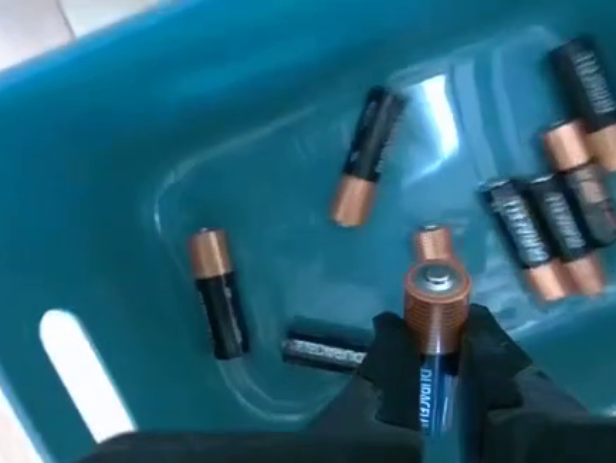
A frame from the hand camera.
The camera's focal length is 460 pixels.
Q1. Which direction, left or right as seen in the image, should the copper-topped dark battery seen at (212, 263) be nudged to get it farther from the dark copper-ended battery seen at (511, 208)?
A1. left

Q2. If someone at the camera is told to take the leftmost of the two, which do they pick, the copper-topped dark battery seen at (212, 263) or the dark copper-ended battery seen at (511, 208)?
A2. the copper-topped dark battery

